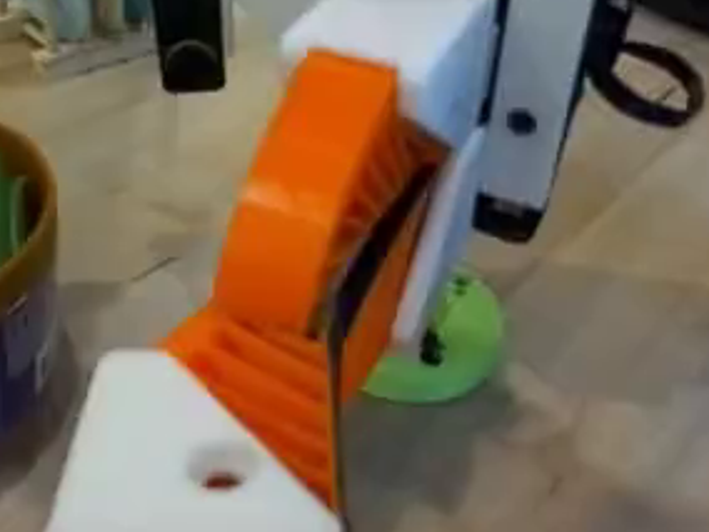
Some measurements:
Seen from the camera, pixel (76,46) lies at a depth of 0.590 m.
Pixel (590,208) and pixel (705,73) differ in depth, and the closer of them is pixel (590,208).
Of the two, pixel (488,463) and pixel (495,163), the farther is pixel (488,463).
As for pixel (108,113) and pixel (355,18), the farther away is pixel (108,113).
